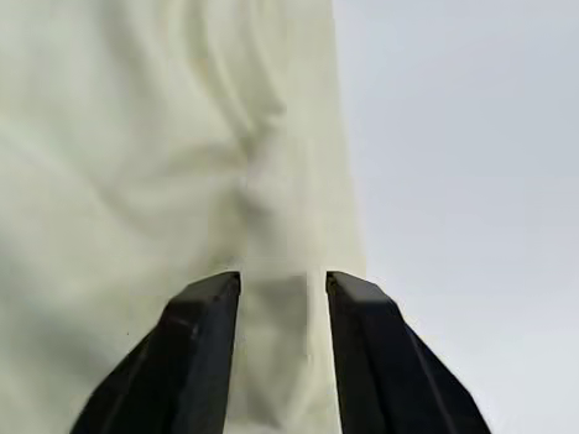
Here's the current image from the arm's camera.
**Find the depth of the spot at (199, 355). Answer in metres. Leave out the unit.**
0.063

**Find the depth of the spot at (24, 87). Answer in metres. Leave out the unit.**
0.138

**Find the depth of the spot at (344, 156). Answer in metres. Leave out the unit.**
0.145

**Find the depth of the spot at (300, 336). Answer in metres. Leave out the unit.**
0.108

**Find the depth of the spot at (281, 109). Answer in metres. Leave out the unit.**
0.141

